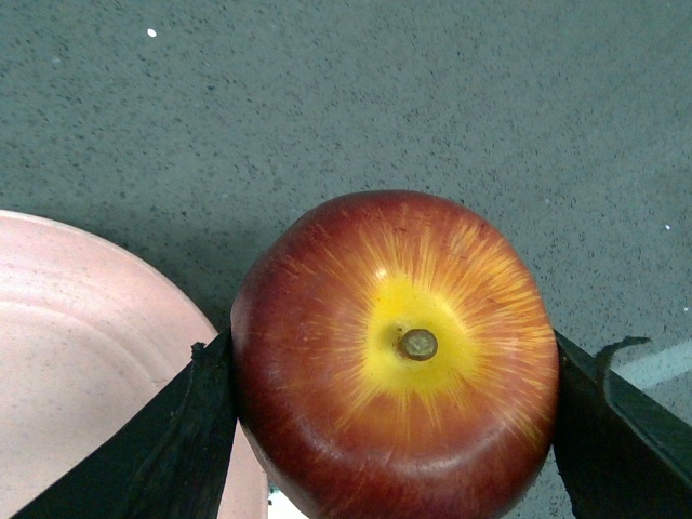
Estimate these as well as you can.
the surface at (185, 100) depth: 0.24 m
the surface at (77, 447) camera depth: 0.17 m
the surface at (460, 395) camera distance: 0.08 m
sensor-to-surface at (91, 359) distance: 0.18 m
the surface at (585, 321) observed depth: 0.27 m
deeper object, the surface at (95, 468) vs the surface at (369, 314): the surface at (369, 314)
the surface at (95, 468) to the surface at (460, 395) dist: 0.06 m
